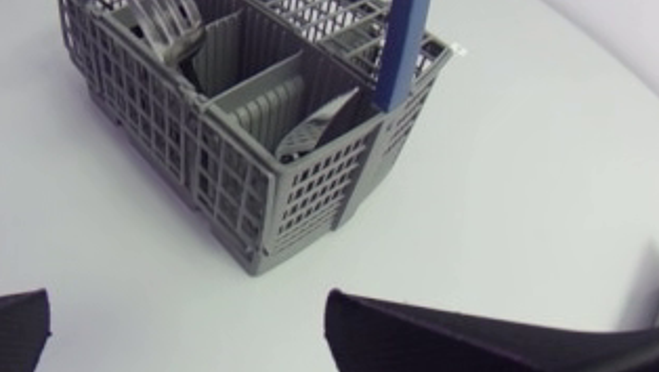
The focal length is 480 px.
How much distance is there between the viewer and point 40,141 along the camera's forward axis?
0.316m

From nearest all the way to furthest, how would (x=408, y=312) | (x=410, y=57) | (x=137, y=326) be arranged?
(x=408, y=312) → (x=410, y=57) → (x=137, y=326)

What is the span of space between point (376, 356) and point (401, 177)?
0.955 feet

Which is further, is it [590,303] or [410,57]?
[590,303]

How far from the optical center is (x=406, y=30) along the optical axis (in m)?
0.194

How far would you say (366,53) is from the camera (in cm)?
26.0

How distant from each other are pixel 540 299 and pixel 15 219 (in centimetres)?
38.6

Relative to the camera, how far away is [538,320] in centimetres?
32.1

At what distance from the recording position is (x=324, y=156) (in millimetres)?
224

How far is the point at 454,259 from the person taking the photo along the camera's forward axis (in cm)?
33.6

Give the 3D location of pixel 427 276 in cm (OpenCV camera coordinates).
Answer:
(7.0, 6.1, 32.3)

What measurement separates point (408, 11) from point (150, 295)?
0.215 meters

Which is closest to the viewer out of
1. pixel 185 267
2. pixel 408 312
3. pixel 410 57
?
pixel 408 312

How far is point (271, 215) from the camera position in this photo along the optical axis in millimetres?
232

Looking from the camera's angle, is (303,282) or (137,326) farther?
(303,282)

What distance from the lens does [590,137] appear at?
463 millimetres

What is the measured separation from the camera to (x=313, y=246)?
31.7cm

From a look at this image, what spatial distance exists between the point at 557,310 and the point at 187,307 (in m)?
0.271

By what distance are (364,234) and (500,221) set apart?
0.393 feet

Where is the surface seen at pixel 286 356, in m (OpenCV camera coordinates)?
(-0.022, 0.100, 0.270)

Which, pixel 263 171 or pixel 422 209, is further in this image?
pixel 422 209

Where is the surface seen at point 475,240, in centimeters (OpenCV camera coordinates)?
(11.2, 4.0, 35.0)

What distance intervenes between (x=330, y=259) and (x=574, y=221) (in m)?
0.232
